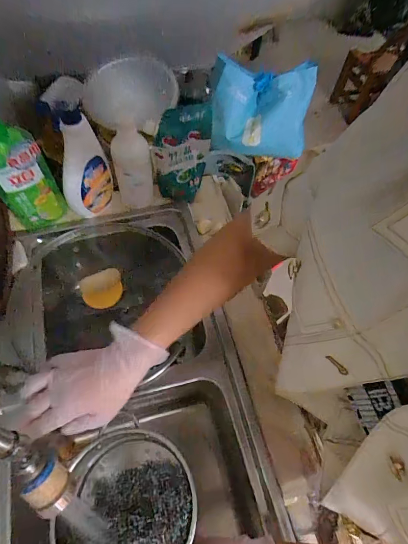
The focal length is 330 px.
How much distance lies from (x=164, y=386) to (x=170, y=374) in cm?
2.0

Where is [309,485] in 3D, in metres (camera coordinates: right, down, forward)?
(0.149, 0.300, 0.466)

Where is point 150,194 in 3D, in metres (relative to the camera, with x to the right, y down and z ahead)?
(-0.105, -0.152, 0.652)

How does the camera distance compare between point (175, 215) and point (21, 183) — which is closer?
point (21, 183)

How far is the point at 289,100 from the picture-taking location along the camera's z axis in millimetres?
959

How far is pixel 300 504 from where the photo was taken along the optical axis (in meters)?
0.451

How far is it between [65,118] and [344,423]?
1.770 feet

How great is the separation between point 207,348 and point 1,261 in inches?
14.95

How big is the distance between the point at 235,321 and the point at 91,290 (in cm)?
24.5

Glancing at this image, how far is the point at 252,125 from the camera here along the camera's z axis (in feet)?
3.148

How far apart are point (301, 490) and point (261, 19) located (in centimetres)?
115.6

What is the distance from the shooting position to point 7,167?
0.501 m

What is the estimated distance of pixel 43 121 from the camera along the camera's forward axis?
47.3cm

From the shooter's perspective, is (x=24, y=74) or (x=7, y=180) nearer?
(x=24, y=74)

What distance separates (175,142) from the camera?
590 mm

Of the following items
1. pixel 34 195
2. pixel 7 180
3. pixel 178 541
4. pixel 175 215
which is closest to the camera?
pixel 178 541

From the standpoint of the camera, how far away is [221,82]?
0.873 m

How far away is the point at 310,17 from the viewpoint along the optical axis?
120.1 centimetres

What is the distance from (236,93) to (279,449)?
0.853 m

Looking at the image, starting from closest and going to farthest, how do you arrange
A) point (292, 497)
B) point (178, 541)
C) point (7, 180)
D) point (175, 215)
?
point (178, 541) → point (292, 497) → point (7, 180) → point (175, 215)

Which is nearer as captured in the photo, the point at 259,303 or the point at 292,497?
the point at 292,497

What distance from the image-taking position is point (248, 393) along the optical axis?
0.537m

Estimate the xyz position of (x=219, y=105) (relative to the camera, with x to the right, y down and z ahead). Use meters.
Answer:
(0.042, -0.450, 0.897)
